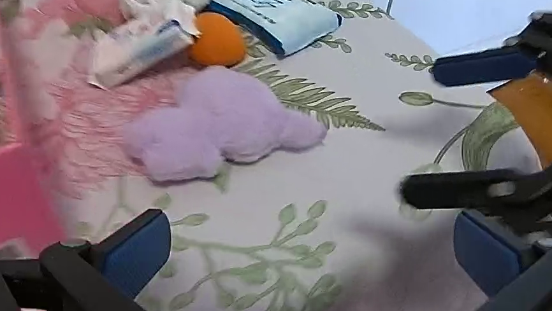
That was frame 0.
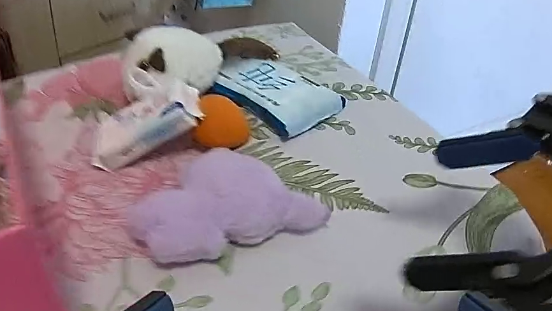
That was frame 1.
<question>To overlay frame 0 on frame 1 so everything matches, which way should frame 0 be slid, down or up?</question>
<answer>down</answer>
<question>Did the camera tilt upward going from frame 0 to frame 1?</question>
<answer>yes</answer>
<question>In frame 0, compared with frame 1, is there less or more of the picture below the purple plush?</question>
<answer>more</answer>
